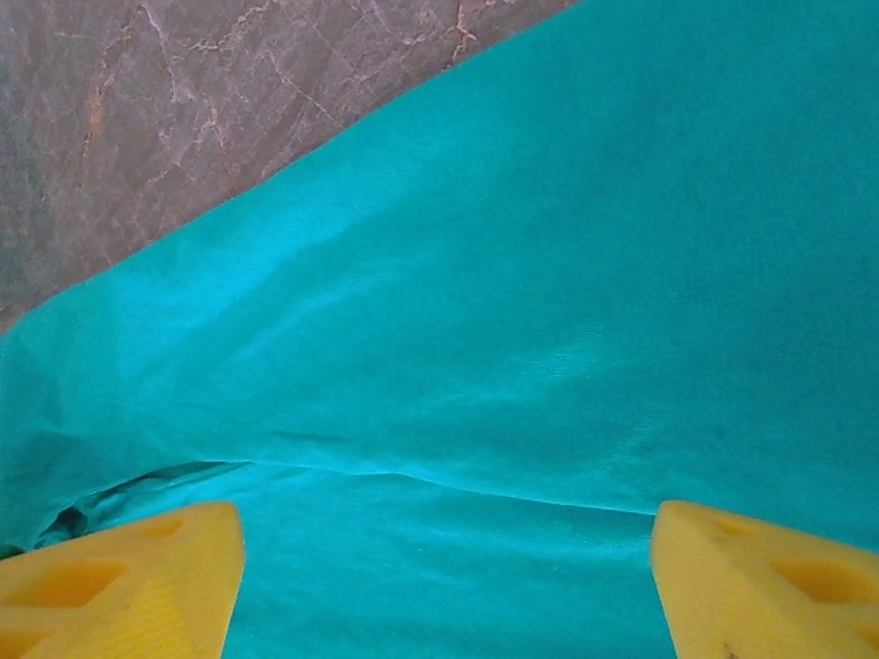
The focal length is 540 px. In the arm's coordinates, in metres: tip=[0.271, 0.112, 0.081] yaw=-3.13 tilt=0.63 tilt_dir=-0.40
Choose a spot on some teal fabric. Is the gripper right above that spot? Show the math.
Teal fabric: pixel (550, 345)
Going straight down, the gripper lands at: (576, 414)
Offset right in the image ≈ -0.008 m
Offset up in the image ≈ 0.018 m
Image right, in the arm's axes = (cos(yaw), sin(yaw)) = (cos(-3.13), sin(-3.13)) = (-1.000, -0.012)
Image up, in the arm's axes = (-sin(yaw), cos(yaw)) = (0.012, -1.000)
Move = offset right * image right + offset up * image up = -0.008 * (-1.000, -0.012) + 0.018 * (0.012, -1.000) = (0.008, -0.018) m
Target = tip + move = (0.271, 0.112) + (0.008, -0.018) = (0.279, 0.094) m
Distance to move = sqrt(0.008^2 + (-0.018)^2) = 0.01970 m
Lined up (within 0.02 m)? 0.01970 < 0.02, so yes
